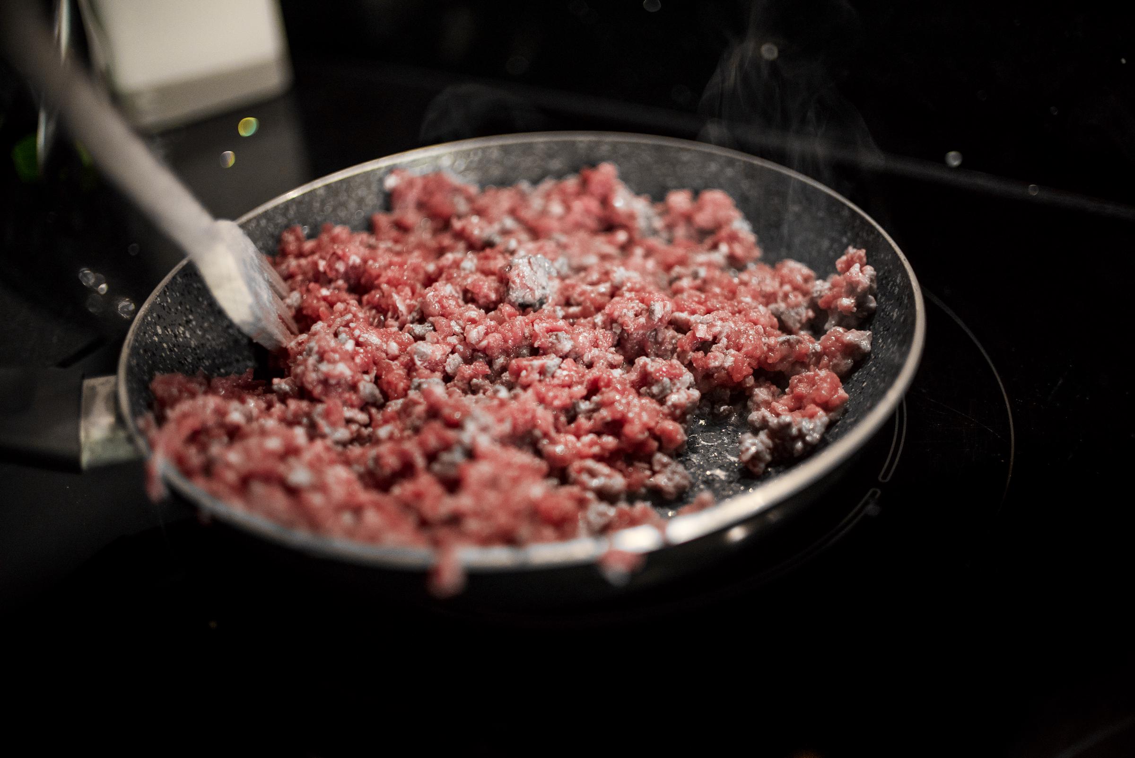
Checking: how far is the frying pan near [713, 444] from my camera right now?
Options: 42.5 inches | 22.0 inches | 82.2 inches | 11.4 inches
11.4 inches
How long is the ground beef physically?
Options: 17.6 inches | 31.6 inches | 9.8 inches
9.8 inches
Tell me how far it is between the frying pan near [713, 444] and the ground beef near [518, 368].
Options: 0.9 inches | 1.9 inches | 2.8 inches | 1.3 inches
2.8 inches
what depth is the ground beef at
Options: 11.2 inches | 92.6 inches | 22.7 inches | 45.9 inches
11.2 inches
